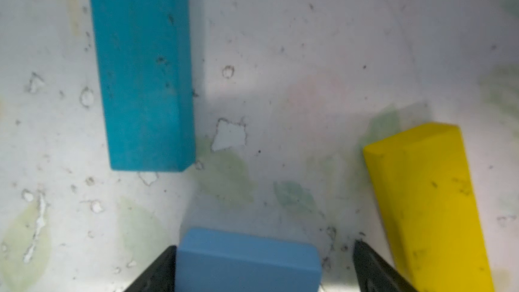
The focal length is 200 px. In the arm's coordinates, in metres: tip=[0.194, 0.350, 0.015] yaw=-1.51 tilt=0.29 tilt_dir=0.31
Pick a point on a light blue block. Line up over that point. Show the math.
Light blue block: pixel (244, 271)
Spot straight below the gripper: (269, 250)
Gap right in the image ≈ -0.009 m
Gap up in the image ≈ 0.002 m
Image right, in the arm's axes = (cos(yaw), sin(yaw)) = (cos(-1.51), sin(-1.51)) = (0.061, -0.998)
Image up, in the arm's axes = (-sin(yaw), cos(yaw)) = (0.998, 0.061)
Move = gap right × image right + gap up × image up = -0.009 × (0.061, -0.998) + 0.002 × (0.998, 0.061) = (0.001, 0.009) m
Target = tip + move = (0.194, 0.350) + (0.001, 0.009) = (0.195, 0.359) m
Length of the move = √(0.001² + 0.009²) = 0.009 m
Lined up before the move (within 0.02 m)? 0.009 < 0.02, so yes
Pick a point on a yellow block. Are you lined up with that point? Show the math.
Yellow block: pixel (429, 215)
Spot straight below the gripper: (269, 250)
Gap right in the image ≈ 0.060 m
Gap up in the image ≈ 0.026 m
Image right, in the arm's axes = (cos(yaw), sin(yaw)) = (cos(-1.51), sin(-1.51)) = (0.061, -0.998)
Image up, in the arm's axes = (-sin(yaw), cos(yaw)) = (0.998, 0.061)
Move = gap right × image right + gap up × image up = 0.060 × (0.061, -0.998) + 0.026 × (0.998, 0.061) = (0.030, -0.058) m
Target = tip + move = (0.194, 0.350) + (0.030, -0.058) = (0.224, 0.292) m
Length of the move = √(0.030² + (-0.058)²) = 0.065 m
Lined up (within 0.02 m)? 0.065 ≥ 0.02, so no
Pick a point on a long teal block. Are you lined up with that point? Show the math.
Long teal block: pixel (144, 58)
Spot straight below the gripper: (269, 250)
Gap right in the image ≈ -0.042 m
Gap up in the image ≈ 0.078 m
Image right, in the arm's axes = (cos(yaw), sin(yaw)) = (cos(-1.51), sin(-1.51)) = (0.061, -0.998)
Image up, in the arm's axes = (-sin(yaw), cos(yaw)) = (0.998, 0.061)
Move = gap right × image right + gap up × image up = -0.042 × (0.061, -0.998) + 0.078 × (0.998, 0.061) = (0.075, 0.047) m
Target = tip + move = (0.194, 0.350) + (0.075, 0.047) = (0.269, 0.397) m
Length of the move = √(0.075² + 0.047²) = 0.089 m
Lined up (within 0.02 m)? 0.089 ≥ 0.02, so no
